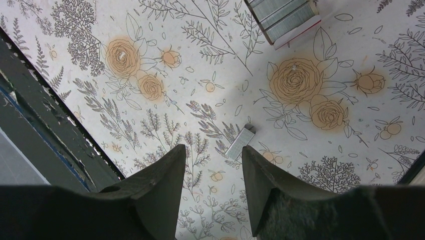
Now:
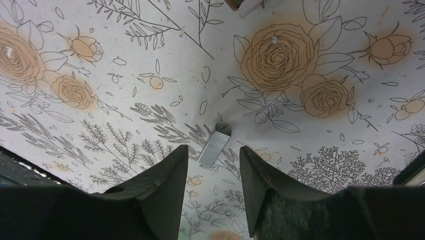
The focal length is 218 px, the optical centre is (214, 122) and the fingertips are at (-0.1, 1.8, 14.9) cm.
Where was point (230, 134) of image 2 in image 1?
[254, 134]
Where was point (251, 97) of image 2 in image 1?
[274, 106]
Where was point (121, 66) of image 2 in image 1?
[189, 73]
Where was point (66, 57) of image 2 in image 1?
[156, 62]
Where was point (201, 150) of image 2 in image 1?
[229, 146]
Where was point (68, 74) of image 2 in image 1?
[153, 74]
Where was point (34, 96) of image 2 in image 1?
[123, 86]
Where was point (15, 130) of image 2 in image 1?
[97, 111]
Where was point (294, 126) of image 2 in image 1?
[303, 134]
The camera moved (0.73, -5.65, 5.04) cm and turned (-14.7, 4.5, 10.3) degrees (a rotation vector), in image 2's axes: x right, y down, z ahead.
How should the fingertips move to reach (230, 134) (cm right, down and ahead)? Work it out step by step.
Same point in image 1: (254, 134)
Lens distortion: small
Without the rotation = (254, 134) rotated by (14.7, -4.5, -10.3) degrees = (234, 72)
Parallax in y = 72 − 134 = -62 px
Pixels from centre = 72 − 122 = -50 px
Depth = (focal length × move down − pixels from centre × move ahead) / parallax = (218 × (-5.65) − (-50) × 5.04) / (-62) = (-1231.7 − (-252)) / (-62) = -979.7 / (-62) = 15.8 cm
Right of the camera = (x − centre x) × depth / focal length = (230 − 214) × 15.8 / 218 = 1.2 cm
Down from the camera = (y − centre y) × depth / focal length = (134 − 122) × 15.8 / 218 = 0.9 cm
Offset = (right, down, depth) − fingertips = (1.2, 0.9, 15.8) − (-0.1, 1.8, 14.9) = (1.3, -0.9, 0.9) cm
Between the fingers? maybe
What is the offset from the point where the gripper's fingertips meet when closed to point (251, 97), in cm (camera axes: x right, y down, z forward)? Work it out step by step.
Same point in image 1: (274, 106)
Lens distortion: small
Without the rotation = (274, 106) rotated by (14.7, -4.5, -10.3) degrees = (250, 39)
Parallax in y = 39 − 97 = -58 px
Pixels from centre = 39 − 122 = -83 px
Depth = (focal length × move down − pixels from centre × move ahead) / parallax = (218 × (-5.65) − (-83) × 5.04) / (-58) = (-1231.7 − (-418.32)) / (-58) = -813.38 / (-58) = 14.0 cm
Right of the camera = (x − centre x) × depth / focal length = (251 − 214) × 14.0 / 218 = 2.4 cm
Down from the camera = (y − centre y) × depth / focal length = (97 − 122) × 14.0 / 218 = -1.6 cm
Offset = (right, down, depth) − fingertips = (2.4, -1.6, 14.0) − (-0.1, 1.8, 14.9) = (2.5, -3.4, -0.9) cm
Between the fingers? no
